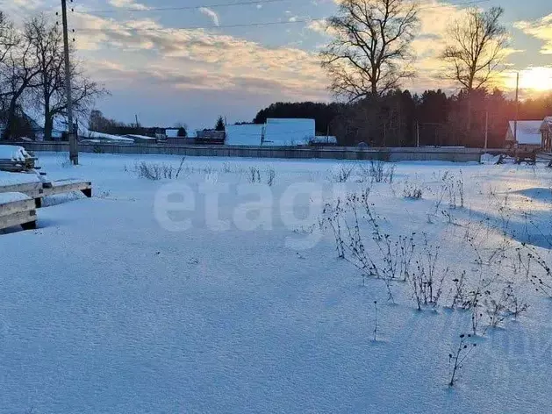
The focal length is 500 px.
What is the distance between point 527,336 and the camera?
9.86 feet

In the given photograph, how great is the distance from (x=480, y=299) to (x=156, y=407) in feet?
8.30

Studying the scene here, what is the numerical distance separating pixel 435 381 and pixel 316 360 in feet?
1.86

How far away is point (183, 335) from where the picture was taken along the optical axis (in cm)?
278

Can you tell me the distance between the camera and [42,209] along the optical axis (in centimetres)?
754

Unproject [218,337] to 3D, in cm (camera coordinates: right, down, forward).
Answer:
(-32, 72, 278)

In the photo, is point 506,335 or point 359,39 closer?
point 506,335

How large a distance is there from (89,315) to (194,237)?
2.53 m

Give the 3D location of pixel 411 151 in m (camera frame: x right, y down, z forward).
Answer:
(7.81, -3.24, 29.68)

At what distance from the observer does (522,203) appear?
943 cm

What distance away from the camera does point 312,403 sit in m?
2.14

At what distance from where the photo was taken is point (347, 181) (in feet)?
46.1

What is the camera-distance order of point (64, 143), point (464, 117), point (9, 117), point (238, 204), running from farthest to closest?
point (464, 117) → point (9, 117) → point (64, 143) → point (238, 204)

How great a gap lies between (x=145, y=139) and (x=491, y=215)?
6349 cm

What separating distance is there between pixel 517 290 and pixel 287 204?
494 cm

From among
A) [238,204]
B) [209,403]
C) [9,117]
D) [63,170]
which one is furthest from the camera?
[9,117]

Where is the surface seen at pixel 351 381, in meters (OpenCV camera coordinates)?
(0.35, 0.81, 2.36)

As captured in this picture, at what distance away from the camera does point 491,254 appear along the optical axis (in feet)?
16.6

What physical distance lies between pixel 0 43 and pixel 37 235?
3994 centimetres

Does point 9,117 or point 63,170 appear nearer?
point 63,170

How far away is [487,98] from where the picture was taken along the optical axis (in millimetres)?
47414

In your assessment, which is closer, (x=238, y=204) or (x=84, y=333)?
(x=84, y=333)

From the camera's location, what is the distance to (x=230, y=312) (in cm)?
317
